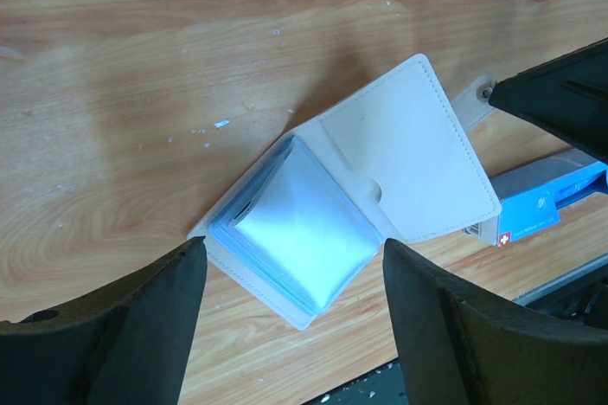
Input: What length does the card holder at (383, 149) have in inches? Just the number.
Output: 5.9
Input: What's the grasp width for the card holder at (383, 149) in inches? Just the number.
Output: 3.4
Input: please estimate depth for the card holder at (383, 149)
Give it in inches. Just the number.
Output: 7.8
